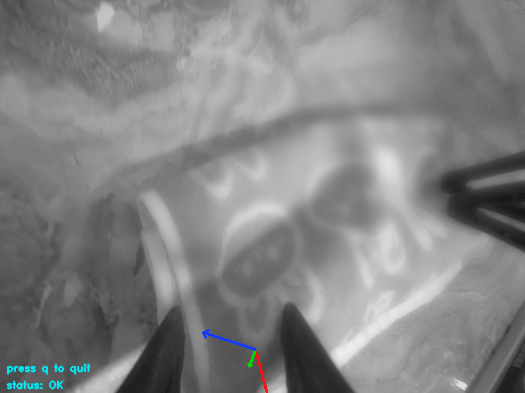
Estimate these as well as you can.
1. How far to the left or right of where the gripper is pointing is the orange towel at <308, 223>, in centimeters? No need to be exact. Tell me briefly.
From here, 4 centimeters to the right.
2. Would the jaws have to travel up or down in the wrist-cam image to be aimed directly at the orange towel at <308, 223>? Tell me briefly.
Nudge it up.
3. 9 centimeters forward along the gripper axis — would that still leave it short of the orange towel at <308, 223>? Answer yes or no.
no
